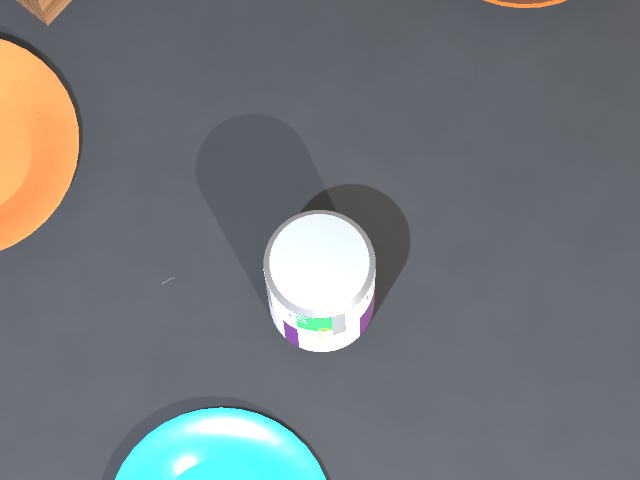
Query: For this image, determine the depth of the can. Answer in meters.
Result: 1.38
Query: Ignore everything else; how wide is the can? Answer in meters.
Result: 0.07
